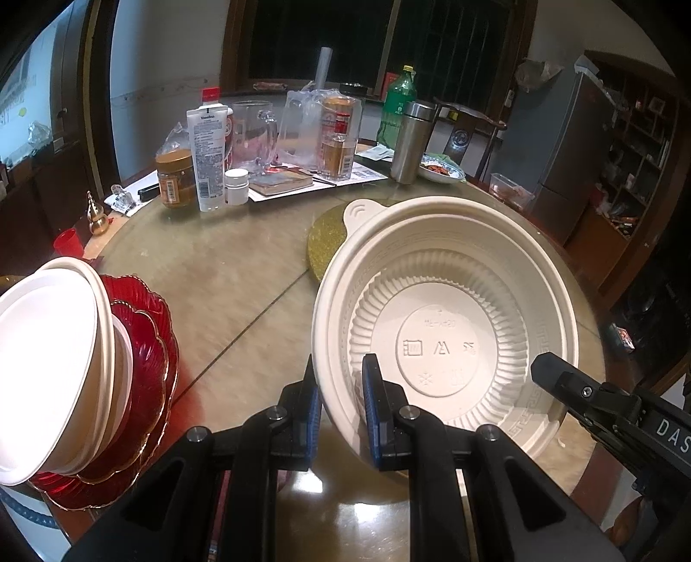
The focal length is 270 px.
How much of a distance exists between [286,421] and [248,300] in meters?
0.231

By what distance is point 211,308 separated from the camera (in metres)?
0.270

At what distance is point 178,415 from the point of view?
0.601 ft

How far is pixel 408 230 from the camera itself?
0.444ft

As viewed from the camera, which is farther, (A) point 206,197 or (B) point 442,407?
(A) point 206,197

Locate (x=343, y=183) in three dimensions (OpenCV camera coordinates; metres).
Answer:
(0.002, -0.210, 0.485)

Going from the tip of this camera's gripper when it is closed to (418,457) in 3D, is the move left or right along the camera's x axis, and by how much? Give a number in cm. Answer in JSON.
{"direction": "right", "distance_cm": 2.0}

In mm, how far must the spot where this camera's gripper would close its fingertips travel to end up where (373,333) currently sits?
27

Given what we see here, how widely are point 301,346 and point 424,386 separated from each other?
15.0 centimetres

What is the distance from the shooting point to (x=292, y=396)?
0.291 ft

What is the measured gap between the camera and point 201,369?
0.719ft

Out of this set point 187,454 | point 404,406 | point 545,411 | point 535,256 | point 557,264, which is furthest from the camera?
point 557,264

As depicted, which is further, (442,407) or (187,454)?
(442,407)

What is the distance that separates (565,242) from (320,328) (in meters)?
2.164

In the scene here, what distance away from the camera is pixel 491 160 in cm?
155.0

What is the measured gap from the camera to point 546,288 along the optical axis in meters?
0.123

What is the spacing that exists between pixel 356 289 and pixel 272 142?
0.386 meters

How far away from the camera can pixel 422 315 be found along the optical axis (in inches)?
6.05

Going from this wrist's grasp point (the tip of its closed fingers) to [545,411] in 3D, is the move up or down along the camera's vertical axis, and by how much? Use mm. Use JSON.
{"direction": "down", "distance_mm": 30}

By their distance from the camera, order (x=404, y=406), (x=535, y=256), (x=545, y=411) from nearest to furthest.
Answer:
(x=404, y=406), (x=545, y=411), (x=535, y=256)

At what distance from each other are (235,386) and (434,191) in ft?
2.015

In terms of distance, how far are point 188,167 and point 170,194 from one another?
2.03 inches

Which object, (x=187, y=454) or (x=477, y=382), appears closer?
(x=187, y=454)

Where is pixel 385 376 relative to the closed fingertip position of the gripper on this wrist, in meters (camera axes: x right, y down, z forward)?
(0.023, 0.011, 0.009)

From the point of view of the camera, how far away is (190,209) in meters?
0.396

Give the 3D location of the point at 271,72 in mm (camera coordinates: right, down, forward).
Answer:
(-426, -1319, 1152)

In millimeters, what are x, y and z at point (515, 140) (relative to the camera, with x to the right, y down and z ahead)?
(1141, -1008, 1278)
